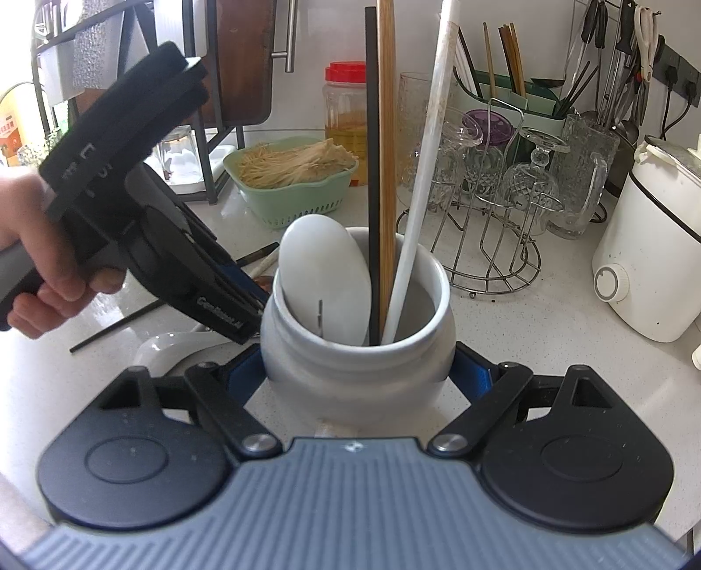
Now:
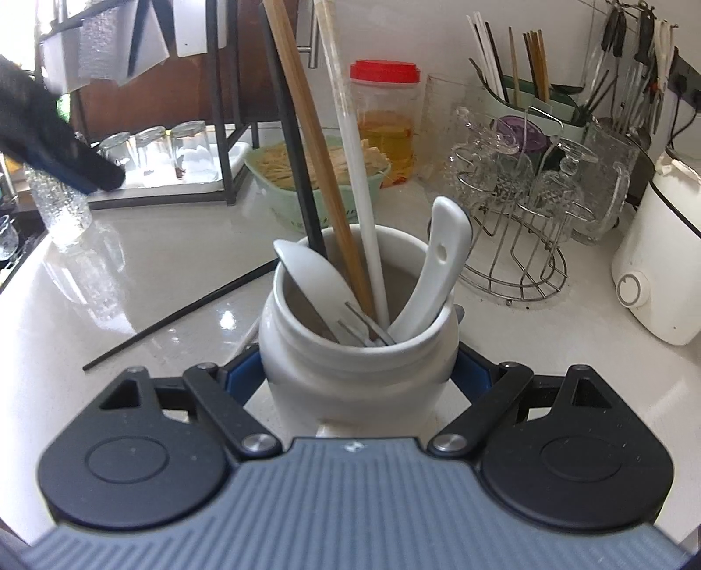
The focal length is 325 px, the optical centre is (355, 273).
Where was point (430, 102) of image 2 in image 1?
[404, 101]
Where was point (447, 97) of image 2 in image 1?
[421, 95]
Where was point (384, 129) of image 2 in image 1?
[358, 128]
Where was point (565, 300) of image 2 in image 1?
[536, 293]
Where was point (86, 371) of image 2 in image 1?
[72, 352]
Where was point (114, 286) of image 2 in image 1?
hidden
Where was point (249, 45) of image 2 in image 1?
[229, 52]
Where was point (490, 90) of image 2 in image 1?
[463, 86]
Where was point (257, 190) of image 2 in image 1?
[237, 189]
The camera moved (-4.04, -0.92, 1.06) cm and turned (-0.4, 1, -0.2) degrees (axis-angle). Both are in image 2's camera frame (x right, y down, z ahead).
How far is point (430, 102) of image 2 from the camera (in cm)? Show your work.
In image 1: (404, 101)
Lens distortion: too large to triangulate
Depth ≈ 38.7 cm
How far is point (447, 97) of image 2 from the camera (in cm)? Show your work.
In image 1: (421, 95)
Lens distortion: too large to triangulate
Depth ≈ 37.5 cm
